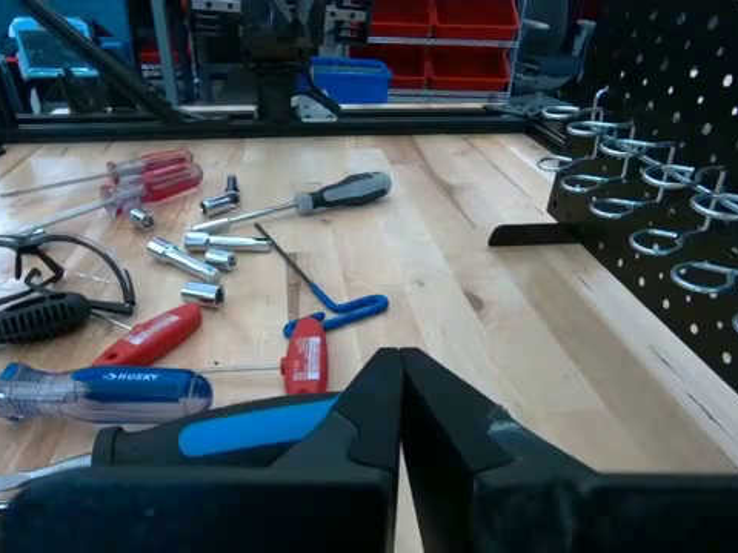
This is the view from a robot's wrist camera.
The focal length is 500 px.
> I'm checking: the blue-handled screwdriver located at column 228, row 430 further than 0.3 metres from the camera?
no
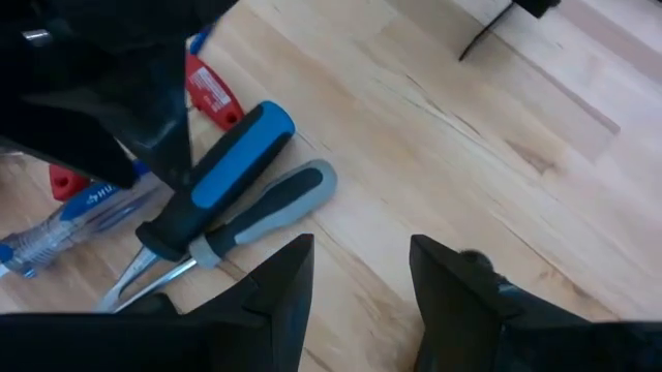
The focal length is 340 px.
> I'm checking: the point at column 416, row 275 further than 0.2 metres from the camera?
no
